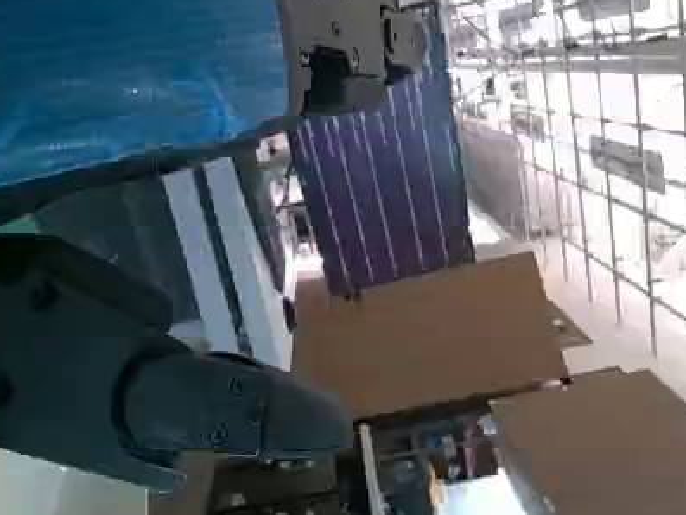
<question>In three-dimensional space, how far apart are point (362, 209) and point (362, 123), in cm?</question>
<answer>My estimate is 20.4 centimetres.</answer>
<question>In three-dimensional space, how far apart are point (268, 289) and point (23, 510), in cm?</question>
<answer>My estimate is 118.5 centimetres.</answer>
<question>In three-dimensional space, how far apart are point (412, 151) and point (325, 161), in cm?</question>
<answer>My estimate is 20.8 centimetres.</answer>
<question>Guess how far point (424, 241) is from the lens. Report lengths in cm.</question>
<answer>It's about 163.4 centimetres away.</answer>
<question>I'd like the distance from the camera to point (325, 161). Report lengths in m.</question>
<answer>Its depth is about 1.646 metres.</answer>
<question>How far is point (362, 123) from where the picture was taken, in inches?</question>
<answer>Close to 63.4 inches.</answer>
